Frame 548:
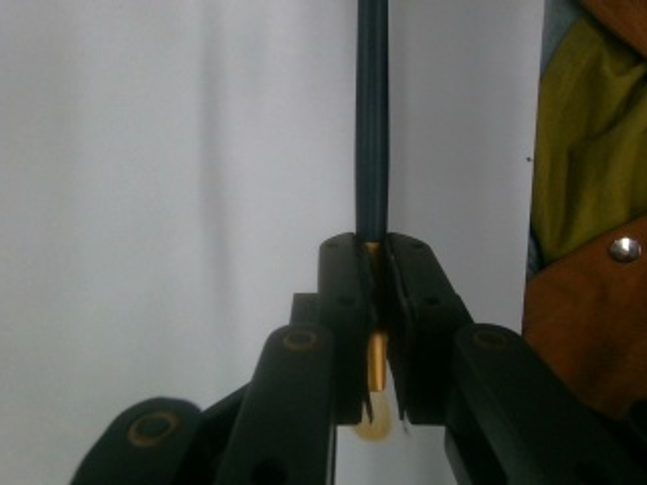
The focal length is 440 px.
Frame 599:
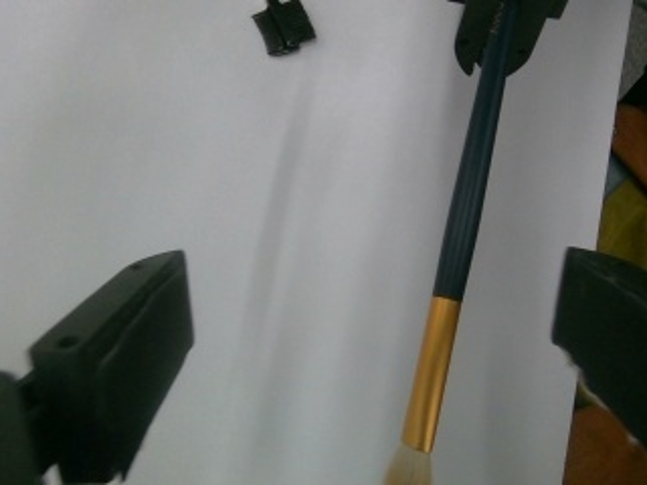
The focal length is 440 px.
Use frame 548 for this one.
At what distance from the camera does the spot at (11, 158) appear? As far as I can tell, the spot at (11, 158) is 17.6 cm from the camera.
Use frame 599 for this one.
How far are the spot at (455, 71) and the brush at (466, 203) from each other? The segment joining the spot at (455, 71) and the brush at (466, 203) has a length of 13.9 cm.
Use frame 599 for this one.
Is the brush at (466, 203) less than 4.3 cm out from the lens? no
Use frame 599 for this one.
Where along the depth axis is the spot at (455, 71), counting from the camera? The photo places the spot at (455, 71) at a depth of 21.8 cm.
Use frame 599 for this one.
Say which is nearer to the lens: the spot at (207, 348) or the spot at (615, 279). Out of the spot at (207, 348) and the spot at (615, 279), closest to the camera is the spot at (615, 279).
